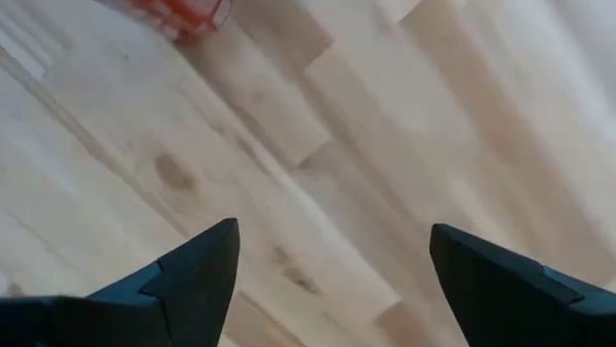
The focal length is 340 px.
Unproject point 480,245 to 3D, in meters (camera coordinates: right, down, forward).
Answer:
(0.045, 0.019, 0.086)

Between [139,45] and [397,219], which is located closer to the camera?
[139,45]

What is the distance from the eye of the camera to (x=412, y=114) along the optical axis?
254 mm

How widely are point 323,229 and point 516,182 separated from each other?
16.1 cm

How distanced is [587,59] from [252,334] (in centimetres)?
34.3

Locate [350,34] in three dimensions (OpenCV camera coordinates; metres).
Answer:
(0.030, -0.099, 0.241)

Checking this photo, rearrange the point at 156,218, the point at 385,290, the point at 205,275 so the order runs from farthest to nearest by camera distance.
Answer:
the point at 385,290 → the point at 156,218 → the point at 205,275

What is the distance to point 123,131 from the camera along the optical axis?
0.246m

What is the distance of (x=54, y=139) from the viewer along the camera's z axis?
0.803 feet

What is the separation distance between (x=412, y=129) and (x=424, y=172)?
0.036m

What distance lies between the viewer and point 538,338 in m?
0.064

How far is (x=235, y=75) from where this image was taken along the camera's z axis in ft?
0.795

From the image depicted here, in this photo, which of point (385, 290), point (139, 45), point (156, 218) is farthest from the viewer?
point (385, 290)

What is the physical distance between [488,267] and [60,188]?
11.35 inches

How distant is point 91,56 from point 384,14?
8.21 inches

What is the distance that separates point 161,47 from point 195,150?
0.247 feet

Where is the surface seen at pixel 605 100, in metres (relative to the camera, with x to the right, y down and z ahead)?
(0.231, -0.057, 0.258)

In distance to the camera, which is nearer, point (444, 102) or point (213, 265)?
point (213, 265)

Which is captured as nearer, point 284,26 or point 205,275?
point 205,275

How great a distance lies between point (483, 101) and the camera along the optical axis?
9.99 inches

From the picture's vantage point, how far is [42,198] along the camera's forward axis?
9.95 inches

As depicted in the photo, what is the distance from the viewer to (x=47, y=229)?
0.257m

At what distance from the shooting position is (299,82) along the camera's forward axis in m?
0.245
